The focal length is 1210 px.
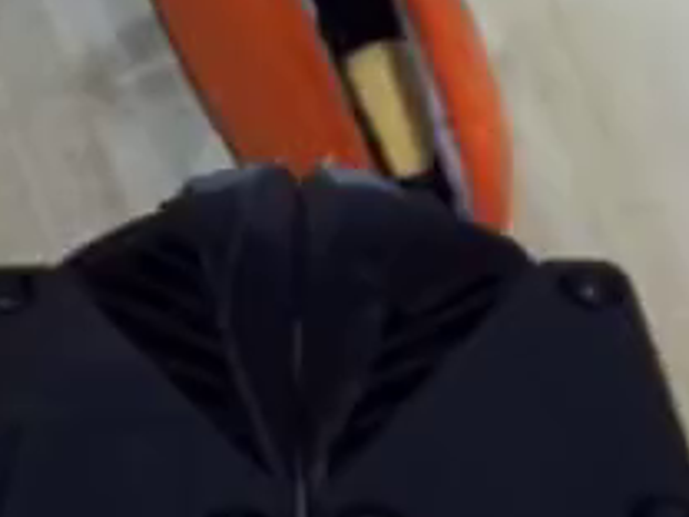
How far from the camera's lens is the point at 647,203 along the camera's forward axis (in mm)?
412

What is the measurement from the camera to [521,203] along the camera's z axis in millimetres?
405

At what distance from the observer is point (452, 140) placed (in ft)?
1.052

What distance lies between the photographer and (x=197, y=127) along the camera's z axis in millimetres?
387

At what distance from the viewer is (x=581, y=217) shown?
1.341ft

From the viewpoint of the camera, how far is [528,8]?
40.4 cm

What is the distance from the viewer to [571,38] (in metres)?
0.406

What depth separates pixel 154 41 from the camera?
0.384 m

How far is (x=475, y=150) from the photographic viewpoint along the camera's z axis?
319mm
